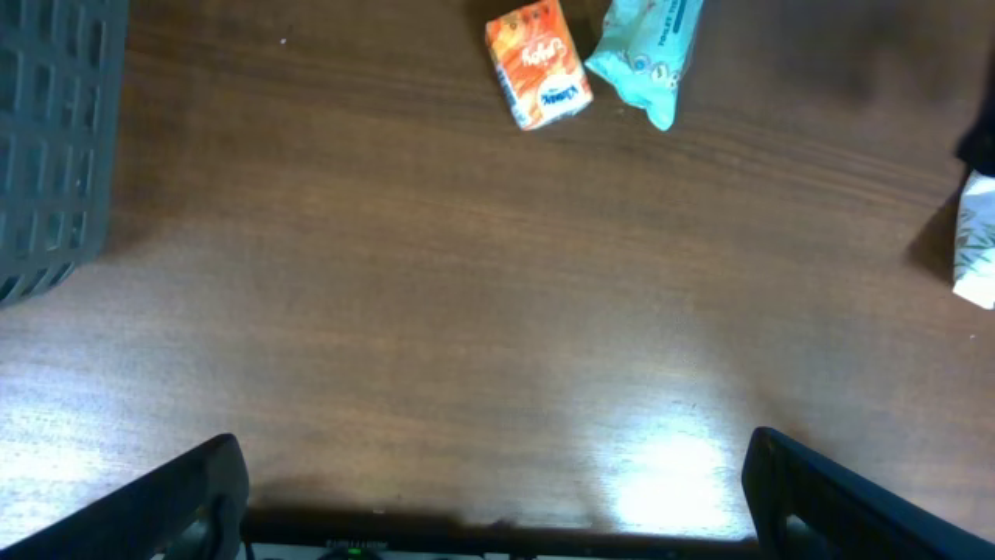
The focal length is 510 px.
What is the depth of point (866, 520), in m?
0.065
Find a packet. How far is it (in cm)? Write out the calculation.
Location: (641, 59)
Edges: (599, 44), (686, 66)
Apparent size = √((686 − 599)² + (66 − 44)²) = 90 px
Real size ≈ 6.2 cm
Depth = focal length × real size / apparent size = 510 × 6.2 / 90 = 35.1 cm
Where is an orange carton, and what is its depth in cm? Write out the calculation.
Location: (530, 44)
Edges: (500, 78), (574, 51)
Apparent size = √((574 − 500)² + (78 − 51)²) = 79 px
Real size ≈ 5.4 cm
Depth = focal length × real size / apparent size = 510 × 5.4 / 79 = 34.9 cm
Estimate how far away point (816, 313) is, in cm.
43.2
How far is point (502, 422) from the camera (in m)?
0.401
